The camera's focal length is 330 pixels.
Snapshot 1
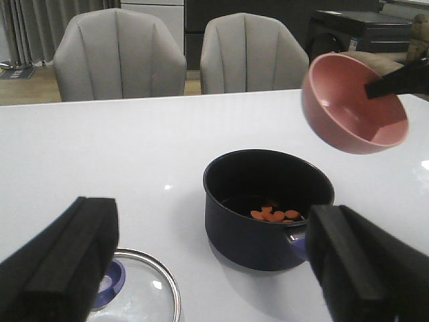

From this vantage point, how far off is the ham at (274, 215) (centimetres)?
~50.1 cm

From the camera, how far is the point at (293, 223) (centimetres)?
~36.3 cm

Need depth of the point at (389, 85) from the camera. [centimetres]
~38.6 cm

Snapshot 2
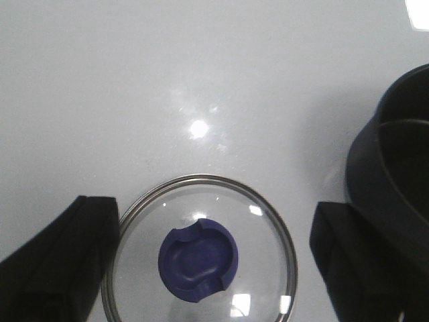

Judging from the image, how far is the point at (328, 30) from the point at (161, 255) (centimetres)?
~34.0 cm

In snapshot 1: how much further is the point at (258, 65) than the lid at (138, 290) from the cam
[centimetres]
~92.2 cm

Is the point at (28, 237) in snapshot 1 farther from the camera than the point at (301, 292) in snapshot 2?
Yes

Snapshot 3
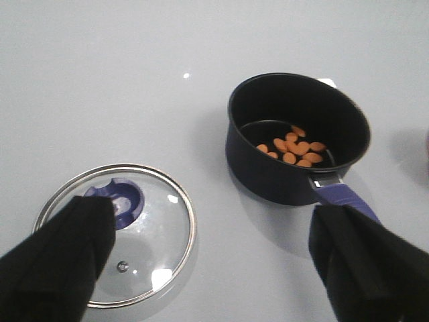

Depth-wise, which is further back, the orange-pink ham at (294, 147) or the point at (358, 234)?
The orange-pink ham at (294, 147)

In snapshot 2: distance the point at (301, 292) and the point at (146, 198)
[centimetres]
~16.5 cm

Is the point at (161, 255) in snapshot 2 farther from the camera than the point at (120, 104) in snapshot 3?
No

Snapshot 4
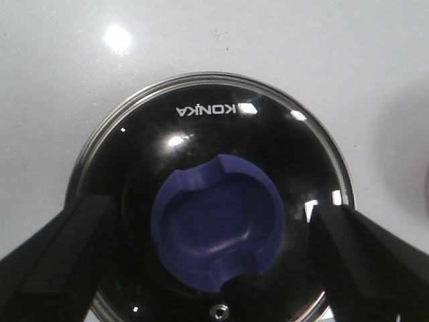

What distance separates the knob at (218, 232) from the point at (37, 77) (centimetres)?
~23.0 cm

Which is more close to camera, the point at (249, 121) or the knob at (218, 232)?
The knob at (218, 232)

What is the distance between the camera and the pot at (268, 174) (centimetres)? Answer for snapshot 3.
~37.3 cm

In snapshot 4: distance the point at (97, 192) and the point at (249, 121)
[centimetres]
~9.4 cm

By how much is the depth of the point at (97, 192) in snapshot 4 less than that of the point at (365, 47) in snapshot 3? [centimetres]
52.3 cm

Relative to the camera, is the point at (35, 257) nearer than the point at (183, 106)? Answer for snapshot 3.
Yes

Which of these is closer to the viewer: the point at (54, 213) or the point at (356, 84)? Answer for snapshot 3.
The point at (54, 213)

